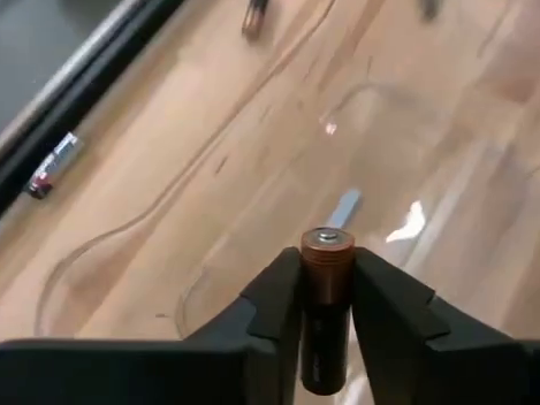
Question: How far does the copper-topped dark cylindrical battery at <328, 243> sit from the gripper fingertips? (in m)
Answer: About 0.02m

